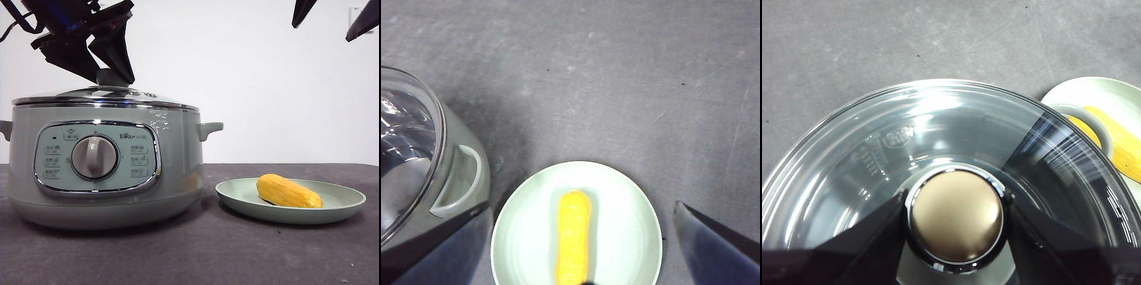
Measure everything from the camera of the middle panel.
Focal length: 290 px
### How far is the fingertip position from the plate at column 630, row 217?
Something like 24.4 cm.

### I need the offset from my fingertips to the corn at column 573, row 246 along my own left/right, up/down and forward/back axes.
Roughly 1.1 cm left, 14.2 cm down and 14.9 cm forward.

